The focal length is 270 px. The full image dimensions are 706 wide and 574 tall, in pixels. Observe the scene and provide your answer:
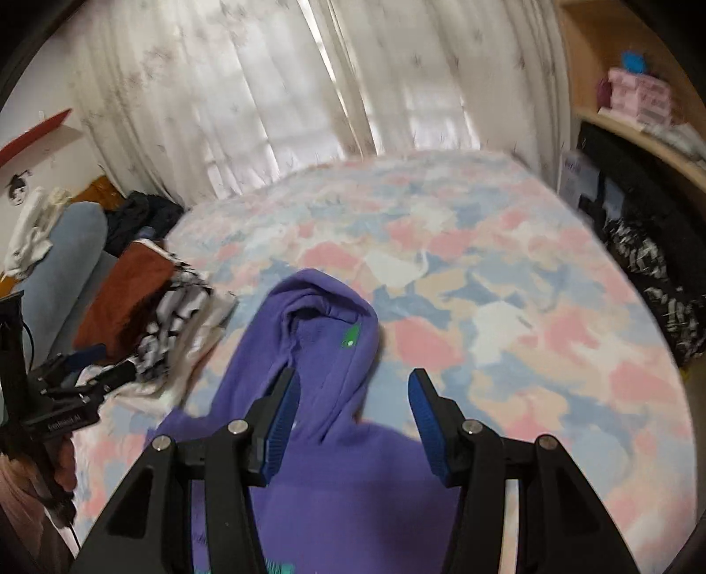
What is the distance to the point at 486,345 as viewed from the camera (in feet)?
1.093

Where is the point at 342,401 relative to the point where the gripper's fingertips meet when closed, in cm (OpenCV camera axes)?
(-1.5, 8.3, 18.6)

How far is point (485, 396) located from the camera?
28.8cm

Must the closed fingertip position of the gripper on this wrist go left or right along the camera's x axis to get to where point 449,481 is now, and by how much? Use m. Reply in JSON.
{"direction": "right", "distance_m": 0.028}

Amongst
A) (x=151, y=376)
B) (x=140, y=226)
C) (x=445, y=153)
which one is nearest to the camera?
(x=151, y=376)

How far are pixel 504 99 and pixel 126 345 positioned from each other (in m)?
1.202

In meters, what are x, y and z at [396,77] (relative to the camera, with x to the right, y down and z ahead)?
(0.162, -0.857, 0.748)

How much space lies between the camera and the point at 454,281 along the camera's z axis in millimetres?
421

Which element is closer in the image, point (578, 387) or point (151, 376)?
point (578, 387)

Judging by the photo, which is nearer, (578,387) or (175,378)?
(578,387)

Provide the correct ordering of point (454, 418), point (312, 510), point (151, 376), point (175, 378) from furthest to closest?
point (175, 378), point (151, 376), point (312, 510), point (454, 418)

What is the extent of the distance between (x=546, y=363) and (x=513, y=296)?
124 millimetres

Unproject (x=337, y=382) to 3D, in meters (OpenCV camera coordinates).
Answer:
(-0.021, 0.097, 0.326)

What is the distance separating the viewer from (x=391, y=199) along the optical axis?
651 mm

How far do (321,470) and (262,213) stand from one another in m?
0.773

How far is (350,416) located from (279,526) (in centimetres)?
16.4

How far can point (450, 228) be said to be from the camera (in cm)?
51.3

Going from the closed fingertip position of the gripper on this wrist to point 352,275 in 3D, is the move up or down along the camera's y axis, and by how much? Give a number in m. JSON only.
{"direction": "up", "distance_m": 0.088}

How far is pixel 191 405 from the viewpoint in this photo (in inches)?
14.80

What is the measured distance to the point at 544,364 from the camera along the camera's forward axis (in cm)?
28.5

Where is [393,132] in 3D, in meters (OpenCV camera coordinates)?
(0.163, -0.704, 0.939)

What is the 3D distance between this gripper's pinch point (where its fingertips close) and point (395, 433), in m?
0.191

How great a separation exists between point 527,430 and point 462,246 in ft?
1.120

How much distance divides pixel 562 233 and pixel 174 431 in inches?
31.02

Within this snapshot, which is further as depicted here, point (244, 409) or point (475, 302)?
point (475, 302)

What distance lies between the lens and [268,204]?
85.8 centimetres

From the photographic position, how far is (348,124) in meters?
0.924
